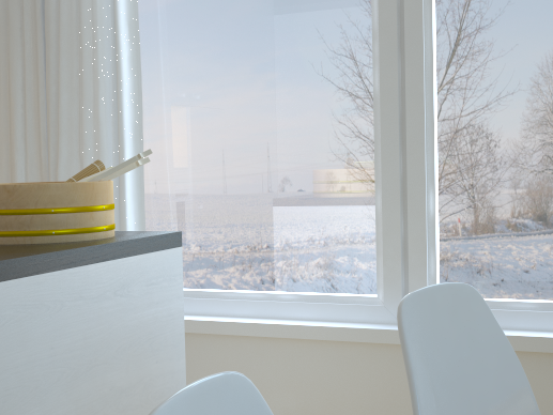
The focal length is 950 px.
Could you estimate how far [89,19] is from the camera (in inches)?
141

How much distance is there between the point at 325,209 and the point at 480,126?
613 millimetres

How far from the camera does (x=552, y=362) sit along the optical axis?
123 inches

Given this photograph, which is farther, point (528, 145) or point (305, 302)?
point (305, 302)

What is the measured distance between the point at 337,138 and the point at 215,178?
0.50 metres

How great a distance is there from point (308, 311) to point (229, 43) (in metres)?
1.05

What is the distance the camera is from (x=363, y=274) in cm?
344

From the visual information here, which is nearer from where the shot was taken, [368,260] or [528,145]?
[528,145]

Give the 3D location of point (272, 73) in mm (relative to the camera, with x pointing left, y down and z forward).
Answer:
(18, -496, 3520)

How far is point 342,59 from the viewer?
3.42 metres

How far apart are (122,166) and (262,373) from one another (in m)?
1.46

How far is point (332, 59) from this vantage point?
3438 millimetres

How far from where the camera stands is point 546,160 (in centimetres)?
320

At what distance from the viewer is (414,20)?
3.30 meters

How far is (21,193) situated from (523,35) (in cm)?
184

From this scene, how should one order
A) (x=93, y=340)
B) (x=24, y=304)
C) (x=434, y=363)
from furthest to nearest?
(x=93, y=340), (x=24, y=304), (x=434, y=363)

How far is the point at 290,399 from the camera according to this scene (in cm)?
346

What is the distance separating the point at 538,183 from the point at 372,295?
68 cm

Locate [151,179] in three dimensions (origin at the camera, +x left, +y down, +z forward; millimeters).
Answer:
(495, -112, 3720)

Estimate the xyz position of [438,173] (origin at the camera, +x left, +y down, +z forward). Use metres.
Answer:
(-0.55, -0.12, 3.33)

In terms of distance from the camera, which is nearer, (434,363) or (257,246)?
(434,363)

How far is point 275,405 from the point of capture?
11.4 ft

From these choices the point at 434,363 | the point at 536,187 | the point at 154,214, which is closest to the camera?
the point at 434,363
